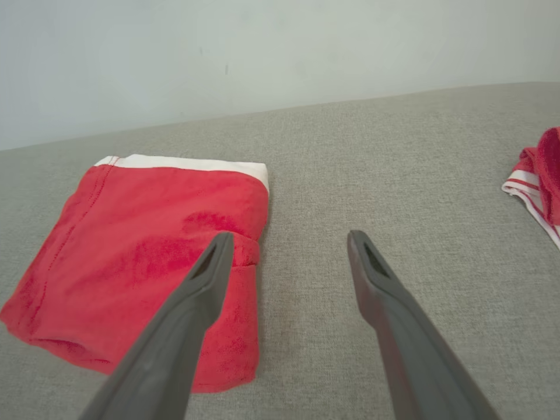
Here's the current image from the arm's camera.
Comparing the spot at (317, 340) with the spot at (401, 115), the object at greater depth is the spot at (401, 115).
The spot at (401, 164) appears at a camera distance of 253 mm.
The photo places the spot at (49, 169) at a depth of 373 mm.
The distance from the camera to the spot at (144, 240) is 195 mm.
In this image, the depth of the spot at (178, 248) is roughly 190 mm.
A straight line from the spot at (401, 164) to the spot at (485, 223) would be 85 mm long.
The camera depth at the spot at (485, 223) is 199 mm.
